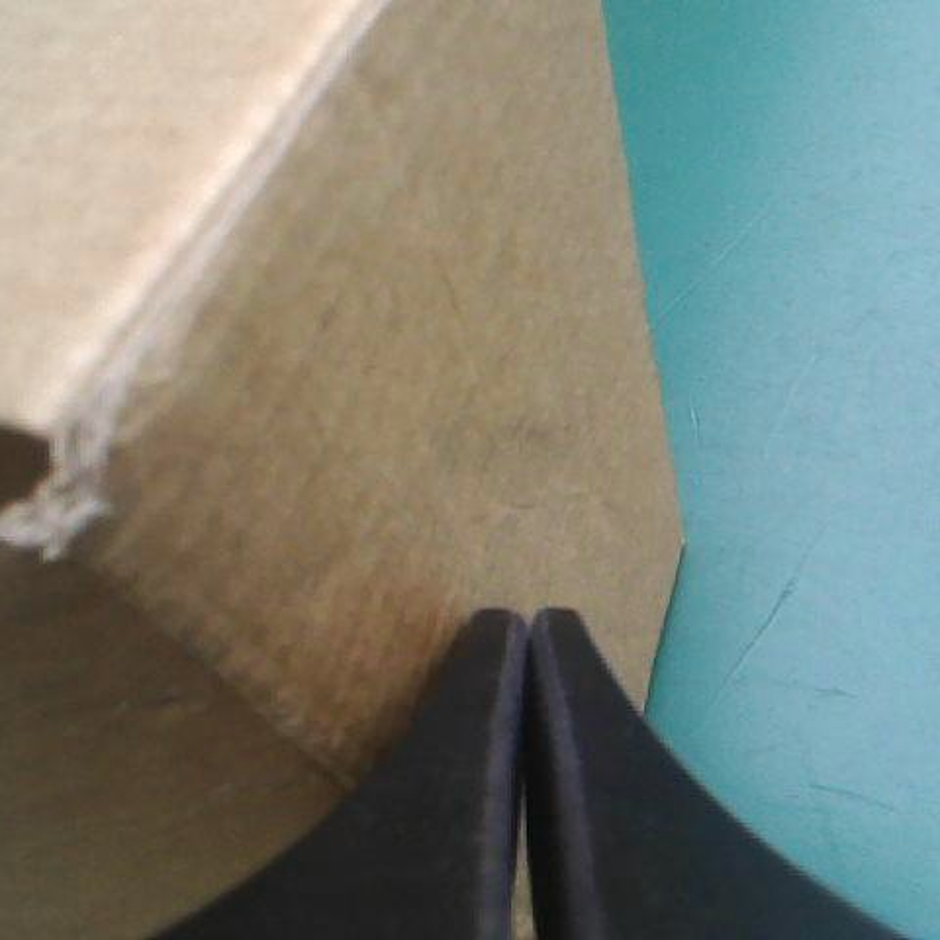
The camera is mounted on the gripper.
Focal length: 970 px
From the tips of the fingers, how far is it to the teal-green cover at (870,294)? Use inches. 7.4 in
